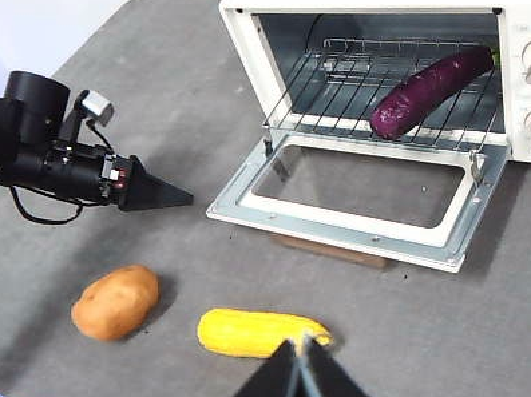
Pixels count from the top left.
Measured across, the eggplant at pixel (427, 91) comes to 4 centimetres.
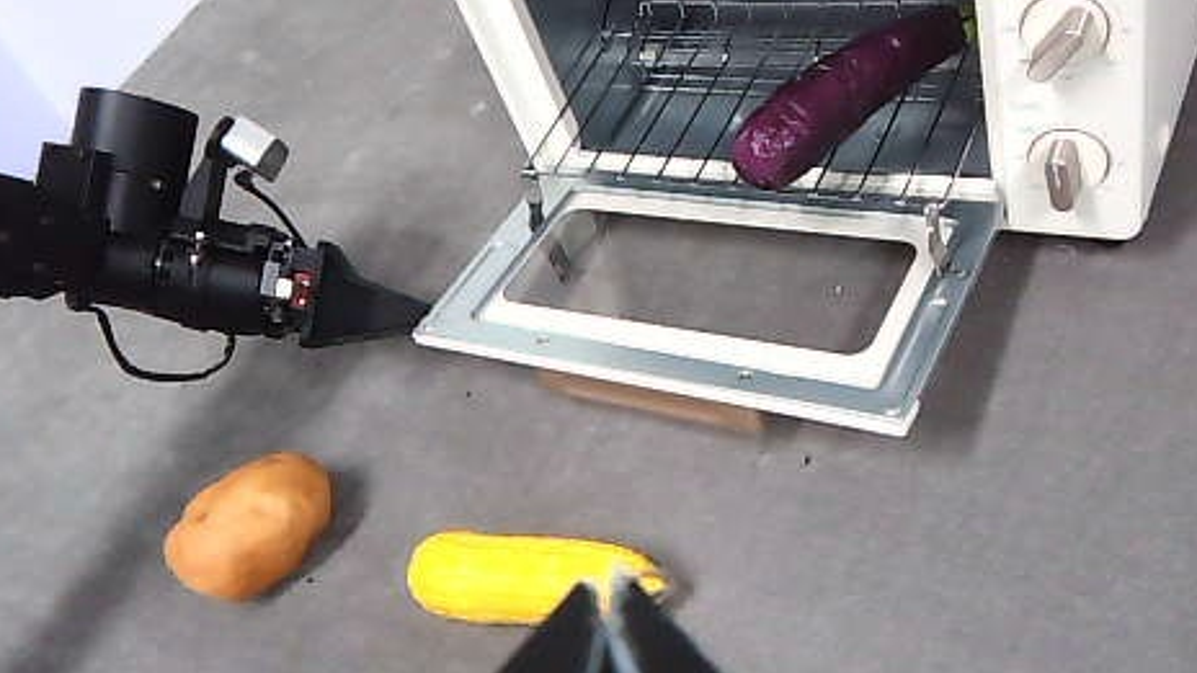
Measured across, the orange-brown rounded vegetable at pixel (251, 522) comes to 9 centimetres.
